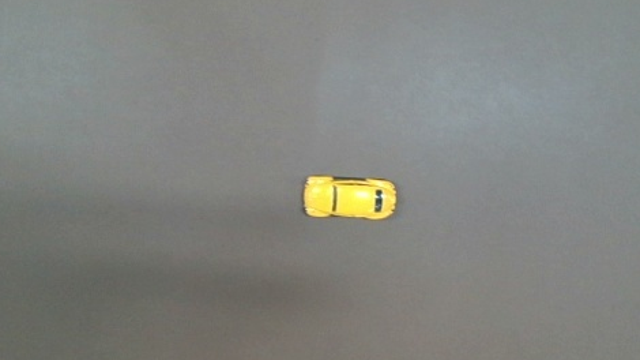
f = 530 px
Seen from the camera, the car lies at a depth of 58.6cm.
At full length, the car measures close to 10.6cm.
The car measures 4.3cm across.
